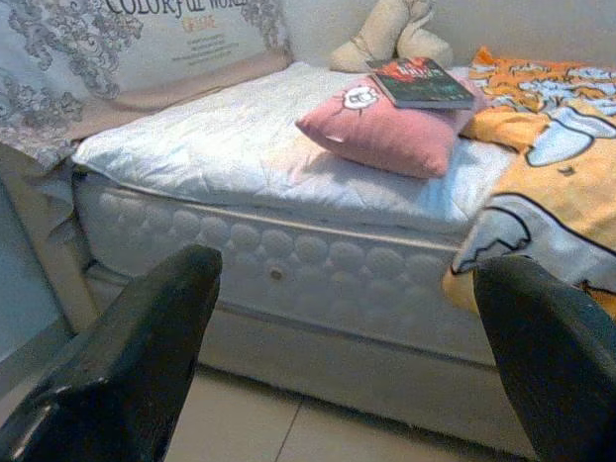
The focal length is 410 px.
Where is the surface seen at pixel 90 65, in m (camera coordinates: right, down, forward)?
(-0.539, -0.410, 1.012)

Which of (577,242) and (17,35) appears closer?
(577,242)

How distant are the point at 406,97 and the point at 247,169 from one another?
1.060ft

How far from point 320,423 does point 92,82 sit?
3.277 feet

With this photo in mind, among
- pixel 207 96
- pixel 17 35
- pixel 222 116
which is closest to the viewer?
pixel 17 35

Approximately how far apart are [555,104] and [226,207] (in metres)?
0.82

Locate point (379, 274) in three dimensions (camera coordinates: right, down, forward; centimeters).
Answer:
(12.7, 7.8, 71.7)

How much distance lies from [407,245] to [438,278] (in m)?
0.08

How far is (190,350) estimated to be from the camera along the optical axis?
8.3 cm

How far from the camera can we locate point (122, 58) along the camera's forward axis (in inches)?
43.17

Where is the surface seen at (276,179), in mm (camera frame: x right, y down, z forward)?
(-58, -96, 766)

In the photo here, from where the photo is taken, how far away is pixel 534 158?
64.0 cm

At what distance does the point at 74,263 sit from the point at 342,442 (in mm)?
780

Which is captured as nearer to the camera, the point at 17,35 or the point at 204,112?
the point at 17,35

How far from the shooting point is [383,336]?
785mm

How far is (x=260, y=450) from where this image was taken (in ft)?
2.94

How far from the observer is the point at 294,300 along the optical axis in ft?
2.71

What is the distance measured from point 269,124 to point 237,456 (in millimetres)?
766

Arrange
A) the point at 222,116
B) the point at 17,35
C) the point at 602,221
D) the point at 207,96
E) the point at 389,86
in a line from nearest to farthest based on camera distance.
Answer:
the point at 602,221 < the point at 389,86 < the point at 17,35 < the point at 222,116 < the point at 207,96

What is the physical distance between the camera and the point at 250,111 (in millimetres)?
1114

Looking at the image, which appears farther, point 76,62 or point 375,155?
point 76,62

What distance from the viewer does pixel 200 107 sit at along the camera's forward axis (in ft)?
3.88

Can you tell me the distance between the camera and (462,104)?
66.8 centimetres
